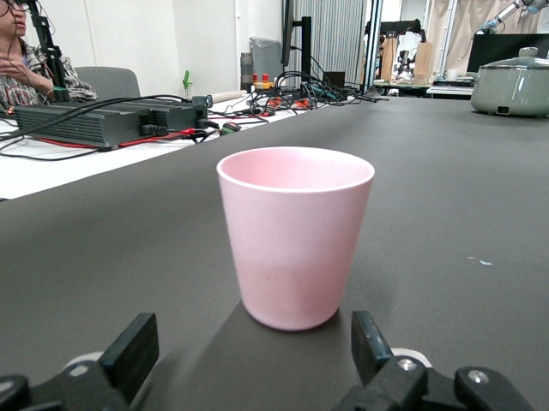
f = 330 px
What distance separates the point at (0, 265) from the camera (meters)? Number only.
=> 0.22
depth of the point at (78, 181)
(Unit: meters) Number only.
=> 0.39
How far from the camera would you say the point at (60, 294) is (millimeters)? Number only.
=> 196
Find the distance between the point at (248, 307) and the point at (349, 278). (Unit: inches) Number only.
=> 3
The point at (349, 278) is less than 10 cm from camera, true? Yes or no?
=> No.
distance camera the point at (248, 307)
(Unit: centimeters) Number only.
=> 18
